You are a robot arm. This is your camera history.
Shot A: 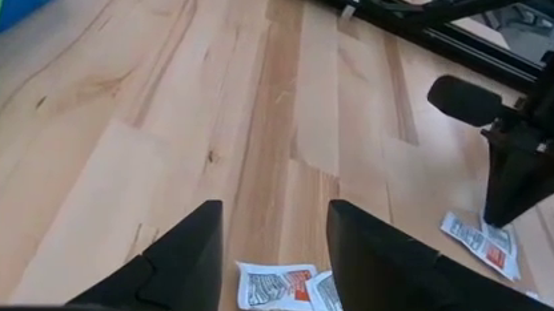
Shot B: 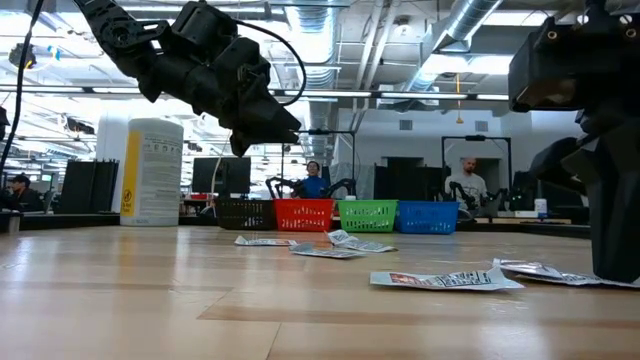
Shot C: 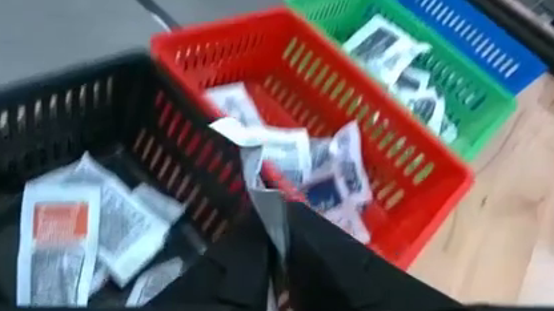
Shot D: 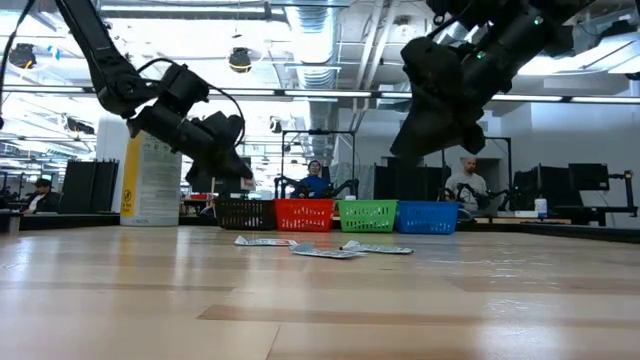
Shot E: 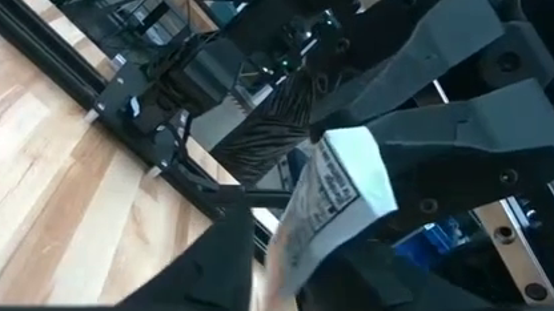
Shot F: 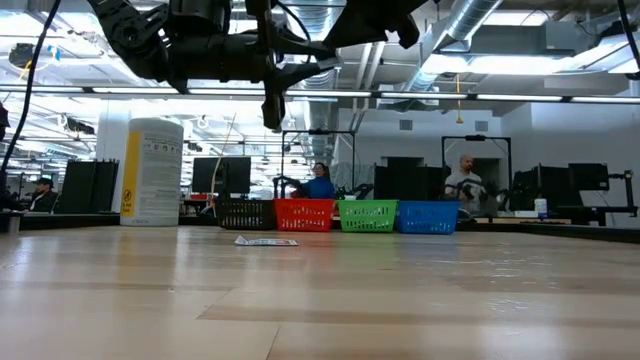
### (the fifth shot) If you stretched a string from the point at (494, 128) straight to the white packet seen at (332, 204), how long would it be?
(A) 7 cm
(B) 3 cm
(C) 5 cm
A

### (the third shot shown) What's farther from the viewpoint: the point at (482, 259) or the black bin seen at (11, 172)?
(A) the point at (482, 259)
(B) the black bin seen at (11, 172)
A

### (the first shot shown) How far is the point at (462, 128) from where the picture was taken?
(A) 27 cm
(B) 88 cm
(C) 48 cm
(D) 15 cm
C

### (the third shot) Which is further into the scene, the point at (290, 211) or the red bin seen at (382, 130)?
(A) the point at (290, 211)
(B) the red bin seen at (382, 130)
B

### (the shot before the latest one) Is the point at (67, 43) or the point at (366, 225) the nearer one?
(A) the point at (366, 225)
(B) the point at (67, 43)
A

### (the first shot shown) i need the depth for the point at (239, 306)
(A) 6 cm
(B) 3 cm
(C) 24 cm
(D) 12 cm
C

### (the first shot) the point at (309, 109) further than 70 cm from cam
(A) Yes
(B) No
B

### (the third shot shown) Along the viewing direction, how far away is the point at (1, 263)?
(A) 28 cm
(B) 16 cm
B

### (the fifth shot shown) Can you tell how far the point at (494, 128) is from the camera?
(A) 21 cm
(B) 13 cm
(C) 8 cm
B

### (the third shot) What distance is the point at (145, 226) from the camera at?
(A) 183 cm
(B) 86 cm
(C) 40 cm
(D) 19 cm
D

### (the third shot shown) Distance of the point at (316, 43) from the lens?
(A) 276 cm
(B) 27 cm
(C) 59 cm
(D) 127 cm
B

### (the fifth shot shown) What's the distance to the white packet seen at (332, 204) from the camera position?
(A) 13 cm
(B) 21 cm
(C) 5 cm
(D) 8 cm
D

